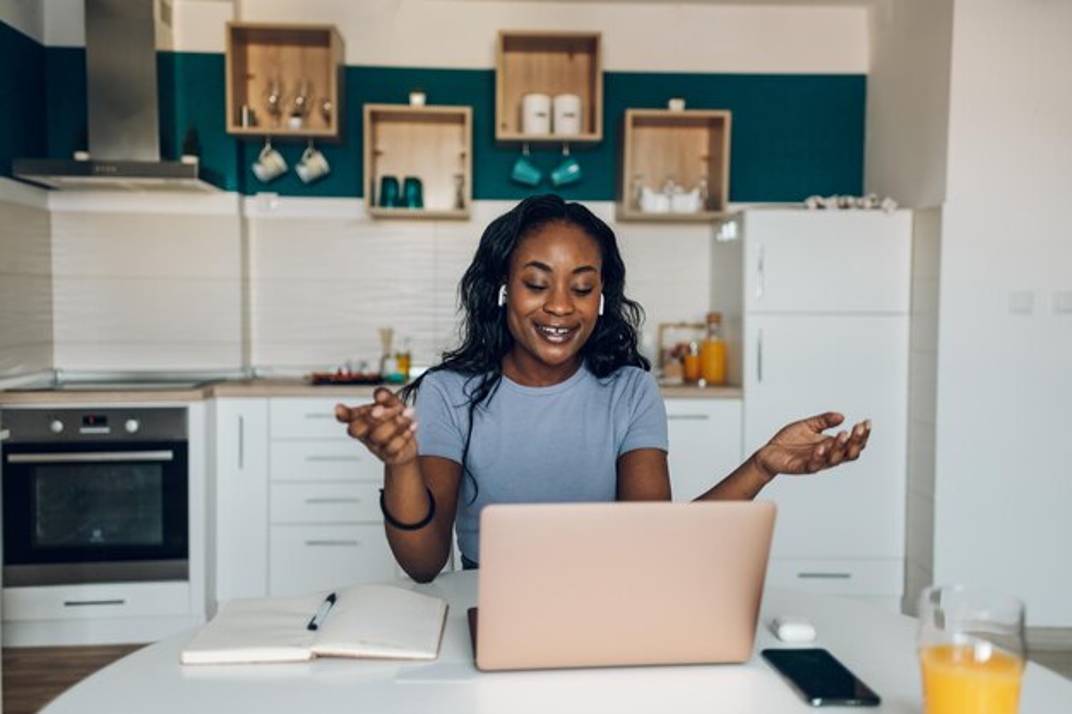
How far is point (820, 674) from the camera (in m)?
1.058
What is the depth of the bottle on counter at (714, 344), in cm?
391.2
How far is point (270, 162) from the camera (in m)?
3.971
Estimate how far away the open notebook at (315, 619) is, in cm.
115.6
